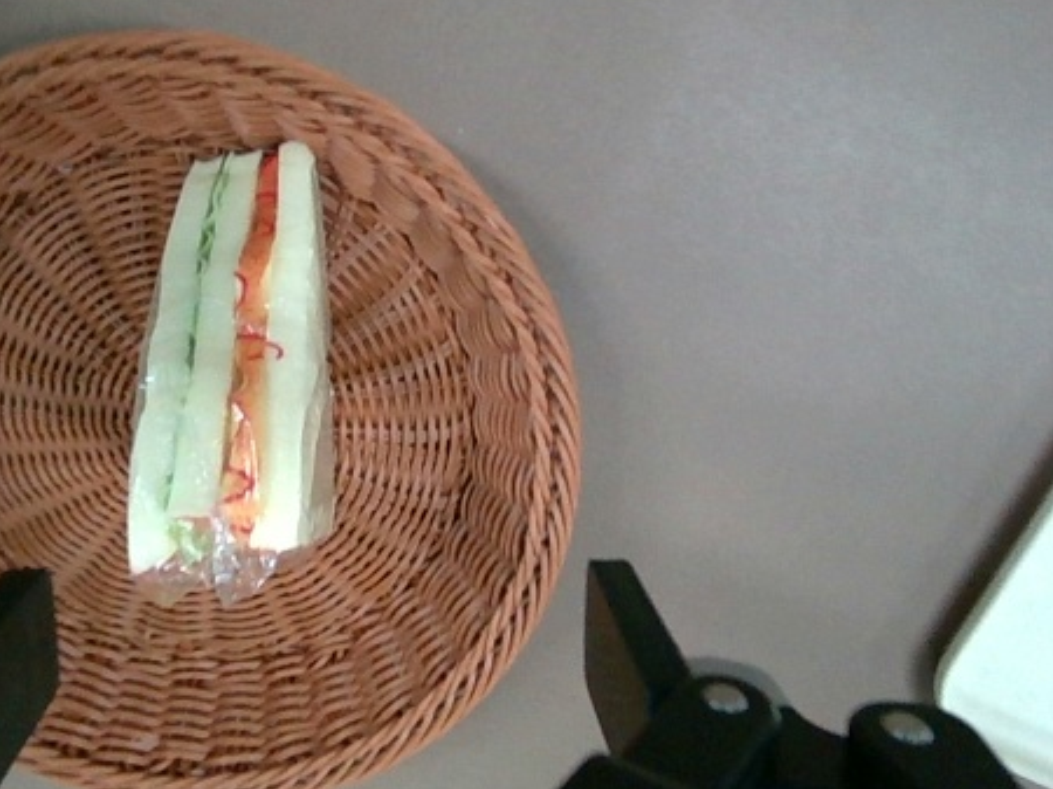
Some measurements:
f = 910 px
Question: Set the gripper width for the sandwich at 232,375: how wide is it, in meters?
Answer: Something like 0.056 m.

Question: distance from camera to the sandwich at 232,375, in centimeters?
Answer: 26.9 cm from the camera.

